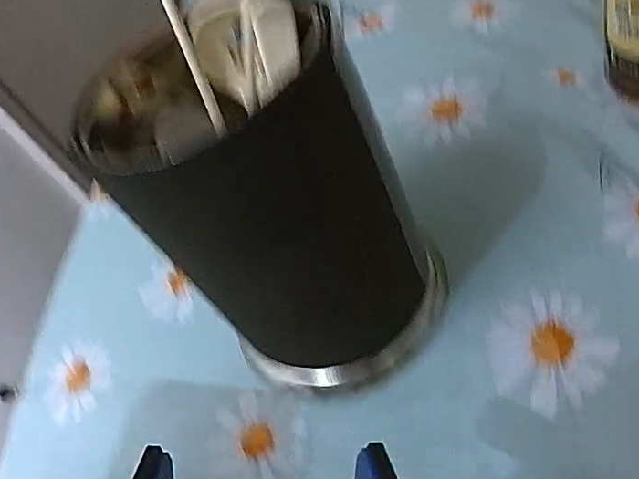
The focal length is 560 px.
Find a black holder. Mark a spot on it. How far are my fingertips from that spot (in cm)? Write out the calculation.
Where the fingertips would meet: at (264, 477), depth ≈ 12.9 cm
Black holder: at (288, 218), depth ≈ 18.6 cm
Forward = object depth − fingertip depth = 18.6 − 12.9 = 5.7 cm
Right of the fingertips ≈ 0.9 cm
Down from the fingertips ≈ -7.2 cm
Total distance = √(forward² + right² + down²) = √(5.7² + 0.9² + (-7.2)²) = 9.2 cm
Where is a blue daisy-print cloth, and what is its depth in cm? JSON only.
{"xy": [551, 408], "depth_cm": 22.5}
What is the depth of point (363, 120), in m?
0.189
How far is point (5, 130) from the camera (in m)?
1.593
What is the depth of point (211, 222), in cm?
18.4
